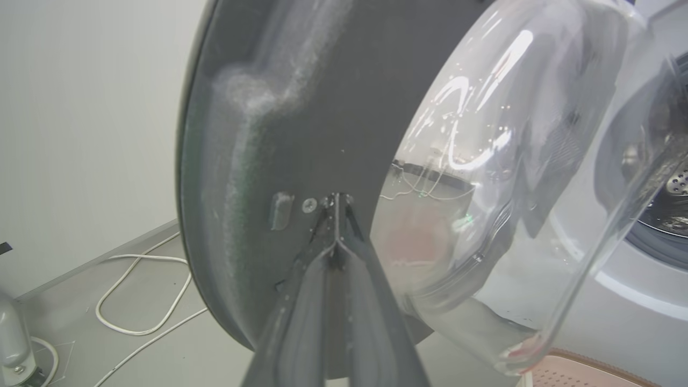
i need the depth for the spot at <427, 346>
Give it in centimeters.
59.0

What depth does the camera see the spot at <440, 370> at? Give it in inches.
21.6

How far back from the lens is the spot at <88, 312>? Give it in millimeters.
649

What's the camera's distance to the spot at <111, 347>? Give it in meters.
0.577

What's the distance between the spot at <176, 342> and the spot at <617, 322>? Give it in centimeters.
89.0

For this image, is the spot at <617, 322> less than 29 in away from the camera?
Yes

